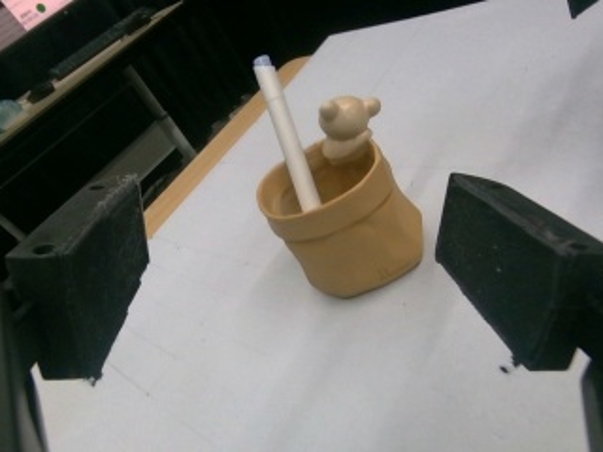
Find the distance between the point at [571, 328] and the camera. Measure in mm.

78 millimeters or so.

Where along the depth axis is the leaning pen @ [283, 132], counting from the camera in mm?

Approximately 245 millimeters.

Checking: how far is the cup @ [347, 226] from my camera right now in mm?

The cup @ [347, 226] sits about 221 millimeters away.

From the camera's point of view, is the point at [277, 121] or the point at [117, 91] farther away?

The point at [117, 91] is farther.

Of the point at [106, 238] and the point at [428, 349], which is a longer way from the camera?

The point at [428, 349] is the farther one.

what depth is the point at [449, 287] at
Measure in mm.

Roughly 239 millimeters.

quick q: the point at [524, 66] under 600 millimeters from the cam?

yes

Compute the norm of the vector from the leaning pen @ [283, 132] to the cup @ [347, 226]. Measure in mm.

The distance is about 71 millimeters.

